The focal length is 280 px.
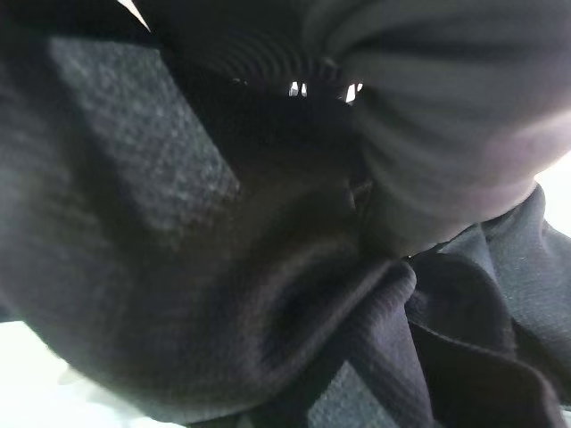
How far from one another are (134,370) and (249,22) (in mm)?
83

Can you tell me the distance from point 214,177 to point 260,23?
3.6 centimetres

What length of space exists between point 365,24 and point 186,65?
37 mm

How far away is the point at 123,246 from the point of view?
62mm

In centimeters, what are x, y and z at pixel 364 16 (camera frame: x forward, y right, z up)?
(5.1, 1.3, 3.9)

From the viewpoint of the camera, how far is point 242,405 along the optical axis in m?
0.073

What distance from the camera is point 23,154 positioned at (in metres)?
0.052

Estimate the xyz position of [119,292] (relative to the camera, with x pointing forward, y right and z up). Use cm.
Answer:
(6.4, -3.9, -1.4)

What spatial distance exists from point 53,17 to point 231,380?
0.303 feet

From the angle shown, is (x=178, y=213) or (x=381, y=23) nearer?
(x=381, y=23)

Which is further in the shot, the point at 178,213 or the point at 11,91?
the point at 178,213

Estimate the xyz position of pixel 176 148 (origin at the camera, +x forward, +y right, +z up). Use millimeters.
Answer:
(63, -26, 19)

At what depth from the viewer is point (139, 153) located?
0.060m

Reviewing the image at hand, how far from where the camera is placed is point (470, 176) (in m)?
0.067

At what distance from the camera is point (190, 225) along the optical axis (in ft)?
0.230

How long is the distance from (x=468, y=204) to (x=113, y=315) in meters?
0.090

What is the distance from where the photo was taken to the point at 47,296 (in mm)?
60

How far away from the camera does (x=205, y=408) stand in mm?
71

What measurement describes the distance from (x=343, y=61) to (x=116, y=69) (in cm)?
4.6

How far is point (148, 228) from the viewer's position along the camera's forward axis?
0.213ft
